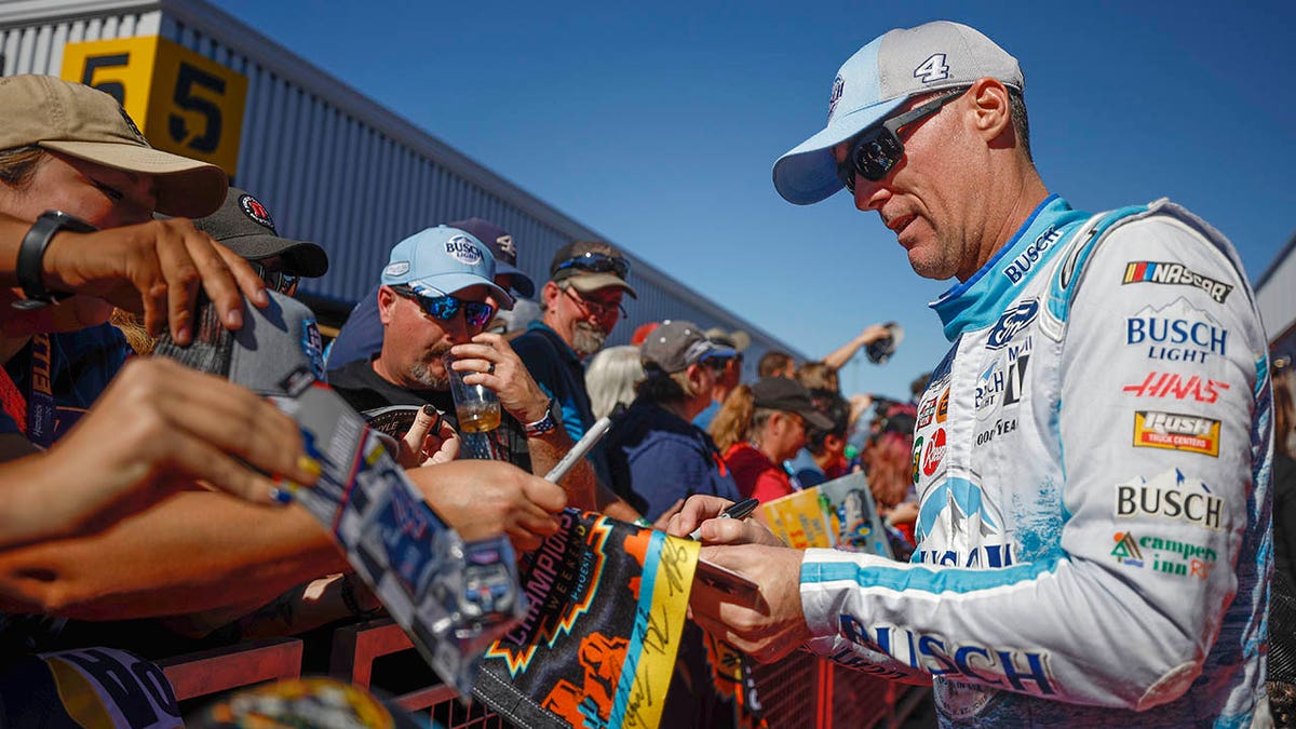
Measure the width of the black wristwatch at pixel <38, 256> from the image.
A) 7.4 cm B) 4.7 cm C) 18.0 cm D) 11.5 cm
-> B) 4.7 cm
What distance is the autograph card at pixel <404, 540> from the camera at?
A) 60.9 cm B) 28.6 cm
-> A) 60.9 cm
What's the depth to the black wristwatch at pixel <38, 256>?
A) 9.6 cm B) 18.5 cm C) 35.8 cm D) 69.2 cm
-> D) 69.2 cm
